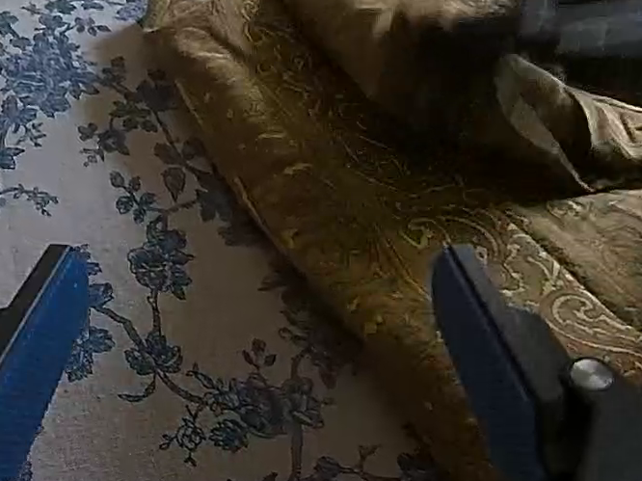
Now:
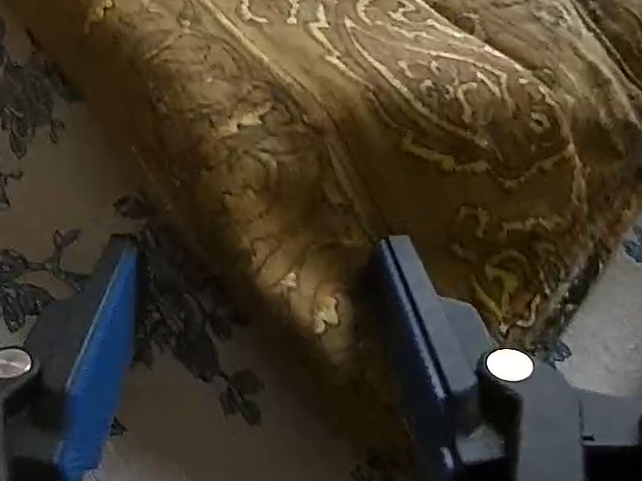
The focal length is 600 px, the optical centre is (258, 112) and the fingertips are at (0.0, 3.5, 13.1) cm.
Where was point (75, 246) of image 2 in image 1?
[375, 456]
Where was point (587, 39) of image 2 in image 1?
out of view
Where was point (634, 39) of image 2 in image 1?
out of view
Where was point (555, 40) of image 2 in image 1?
out of view
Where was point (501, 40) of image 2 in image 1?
out of view
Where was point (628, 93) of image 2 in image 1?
out of view
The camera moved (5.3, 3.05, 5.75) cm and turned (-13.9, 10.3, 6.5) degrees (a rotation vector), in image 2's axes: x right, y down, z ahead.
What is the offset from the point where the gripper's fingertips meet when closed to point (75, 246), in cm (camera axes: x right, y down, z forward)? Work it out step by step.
In image 1: (375, 456)
Lens distortion: too large to triangulate
Estimated depth ≈ 12.3 cm
Right of the camera ≈ -4.0 cm
Down from the camera ≈ 2.9 cm
From the fingertips = (right, down, depth) − fingertips = (-4.0, 2.9, 12.3) − (0.0, 3.5, 13.1) = (-4.0, -0.6, -0.8) cm
Is that point where the fingertips would close? maybe
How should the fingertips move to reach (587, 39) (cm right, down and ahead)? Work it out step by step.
In image 1: out of view, so can't triangulate
Estimated depth ≈ 14.6 cm
Right of the camera ≈ 9.0 cm
Down from the camera ≈ -2.0 cm
From the fingertips = (right, down, depth) − fingertips = (9.0, -2.0, 14.6) − (0.0, 3.5, 13.1) = (9.0, -5.5, 1.5) cm
Is that point where the fingertips would close? no
